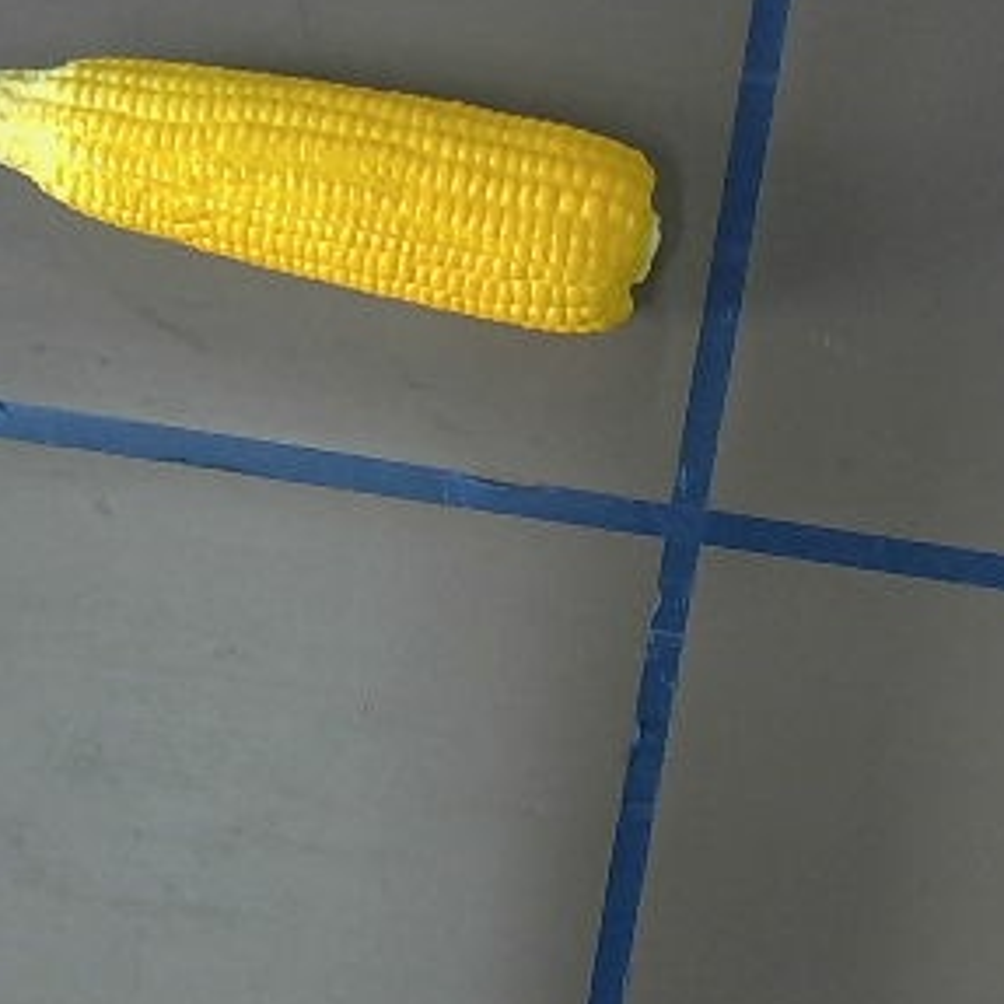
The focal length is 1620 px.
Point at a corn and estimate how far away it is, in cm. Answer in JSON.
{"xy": [323, 197], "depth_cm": 38.9}
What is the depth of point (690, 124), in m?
0.43
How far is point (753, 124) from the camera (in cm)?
43.3
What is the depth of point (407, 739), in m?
0.45
